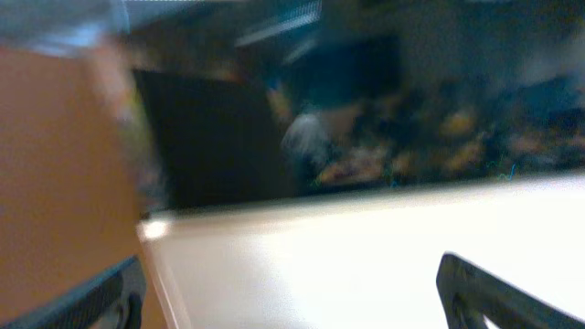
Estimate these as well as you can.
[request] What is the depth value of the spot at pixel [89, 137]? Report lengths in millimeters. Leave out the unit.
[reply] 535
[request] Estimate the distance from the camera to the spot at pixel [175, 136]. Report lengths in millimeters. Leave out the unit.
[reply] 651
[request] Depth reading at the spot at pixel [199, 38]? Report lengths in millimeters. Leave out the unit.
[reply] 836
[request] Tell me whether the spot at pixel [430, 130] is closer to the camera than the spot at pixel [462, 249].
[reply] No.
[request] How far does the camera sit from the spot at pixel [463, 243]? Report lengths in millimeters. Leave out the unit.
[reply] 447
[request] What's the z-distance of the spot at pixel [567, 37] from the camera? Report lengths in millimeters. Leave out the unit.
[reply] 511
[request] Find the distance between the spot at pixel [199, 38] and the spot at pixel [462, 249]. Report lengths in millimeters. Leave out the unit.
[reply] 811
